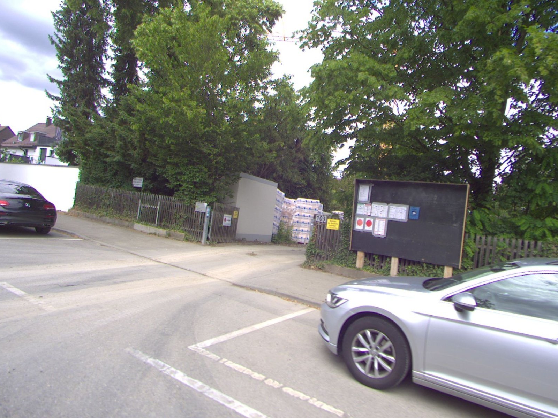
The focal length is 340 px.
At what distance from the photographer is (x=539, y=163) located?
23.3 feet

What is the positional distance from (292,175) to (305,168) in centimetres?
577

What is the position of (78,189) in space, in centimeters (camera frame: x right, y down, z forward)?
(-928, -87, 1665)

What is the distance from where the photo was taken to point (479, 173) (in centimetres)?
1013

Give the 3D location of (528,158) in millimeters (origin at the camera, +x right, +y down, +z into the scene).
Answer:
(5628, -1107, 7479)

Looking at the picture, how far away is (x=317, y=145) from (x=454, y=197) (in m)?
3.65

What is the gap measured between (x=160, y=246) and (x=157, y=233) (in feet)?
8.20

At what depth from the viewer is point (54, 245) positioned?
9.00 meters

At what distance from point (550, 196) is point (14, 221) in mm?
12664

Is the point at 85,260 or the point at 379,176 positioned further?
the point at 379,176

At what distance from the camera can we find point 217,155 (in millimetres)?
12197

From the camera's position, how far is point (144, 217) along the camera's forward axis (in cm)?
1377

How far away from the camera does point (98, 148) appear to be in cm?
1456

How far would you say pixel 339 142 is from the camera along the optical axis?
8.76 metres

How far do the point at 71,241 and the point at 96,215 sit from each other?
577 centimetres

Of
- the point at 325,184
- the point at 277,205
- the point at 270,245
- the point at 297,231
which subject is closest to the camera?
the point at 270,245

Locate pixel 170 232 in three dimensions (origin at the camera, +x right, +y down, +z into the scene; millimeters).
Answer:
(-3860, 803, 12477)

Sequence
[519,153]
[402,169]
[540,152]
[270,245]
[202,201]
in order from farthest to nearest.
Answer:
[270,245], [202,201], [402,169], [519,153], [540,152]

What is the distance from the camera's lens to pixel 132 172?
15.1 meters

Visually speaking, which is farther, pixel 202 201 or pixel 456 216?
pixel 202 201

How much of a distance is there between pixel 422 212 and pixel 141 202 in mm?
10662

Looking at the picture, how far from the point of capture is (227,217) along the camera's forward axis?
12.7 metres

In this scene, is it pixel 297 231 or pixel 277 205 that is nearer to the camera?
pixel 277 205
